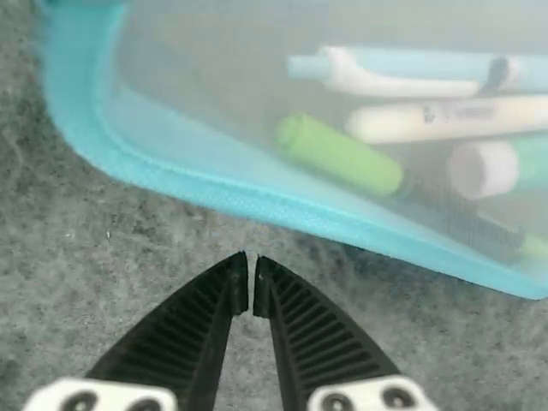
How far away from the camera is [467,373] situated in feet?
0.623

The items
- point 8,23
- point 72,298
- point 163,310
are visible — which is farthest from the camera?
point 72,298

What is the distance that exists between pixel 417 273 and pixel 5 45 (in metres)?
0.191

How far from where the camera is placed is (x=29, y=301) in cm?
16.6

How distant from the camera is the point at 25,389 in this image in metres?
0.174

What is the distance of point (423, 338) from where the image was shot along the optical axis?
18.4cm

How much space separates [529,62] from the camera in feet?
0.535

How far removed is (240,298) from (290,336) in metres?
0.032

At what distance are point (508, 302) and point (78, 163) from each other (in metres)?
0.200

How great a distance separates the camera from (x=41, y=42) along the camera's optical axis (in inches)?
5.64

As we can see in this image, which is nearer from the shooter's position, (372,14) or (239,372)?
(372,14)

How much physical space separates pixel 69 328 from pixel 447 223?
0.576ft

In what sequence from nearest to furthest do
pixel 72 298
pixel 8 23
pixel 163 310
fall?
pixel 163 310
pixel 8 23
pixel 72 298

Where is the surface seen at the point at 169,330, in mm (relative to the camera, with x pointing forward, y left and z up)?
(93, 27, -30)

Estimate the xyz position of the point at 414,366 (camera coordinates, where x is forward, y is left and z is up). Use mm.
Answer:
(187, -64, -77)

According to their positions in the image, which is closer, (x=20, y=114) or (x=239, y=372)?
(x=20, y=114)

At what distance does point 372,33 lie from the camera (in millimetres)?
156

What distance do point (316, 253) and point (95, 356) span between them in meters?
0.109

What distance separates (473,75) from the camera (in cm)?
16.5

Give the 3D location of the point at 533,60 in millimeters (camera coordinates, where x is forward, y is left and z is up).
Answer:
(163, -106, 61)

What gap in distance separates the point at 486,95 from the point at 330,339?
0.440 feet

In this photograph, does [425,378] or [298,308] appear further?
[425,378]

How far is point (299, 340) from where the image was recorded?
94mm
